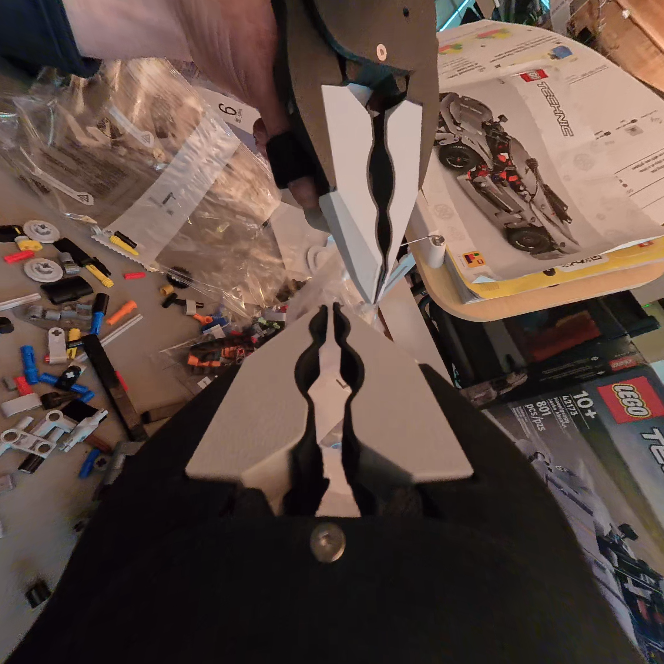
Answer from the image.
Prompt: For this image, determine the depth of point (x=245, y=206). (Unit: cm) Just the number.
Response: 36.0

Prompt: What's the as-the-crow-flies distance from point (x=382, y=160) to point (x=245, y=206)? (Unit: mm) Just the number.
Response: 251

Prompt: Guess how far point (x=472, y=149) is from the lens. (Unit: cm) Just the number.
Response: 30.9

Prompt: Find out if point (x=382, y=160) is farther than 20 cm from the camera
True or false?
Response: false

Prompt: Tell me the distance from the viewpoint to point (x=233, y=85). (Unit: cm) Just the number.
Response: 16.0

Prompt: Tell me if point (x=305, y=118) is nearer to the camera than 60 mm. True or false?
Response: false

